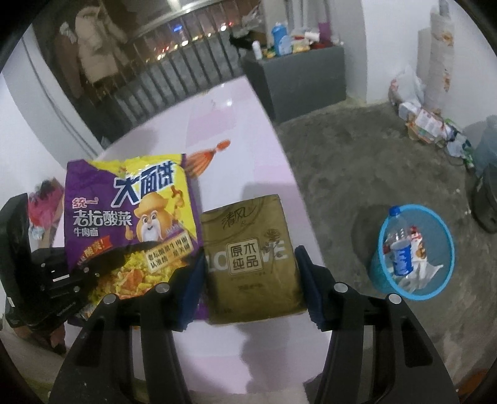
I need the width of the gold tissue pack at pixel column 252, row 258.
Answer: 4.8 centimeters.
Work out which of the pink table at pixel column 236, row 130 and the gold tissue pack at pixel column 252, row 258 is closer to the camera.
Answer: The gold tissue pack.
Say how far the pink table at pixel column 236, row 130 is from the gold tissue pack at pixel column 252, row 258.
Answer: 22.4 centimeters.
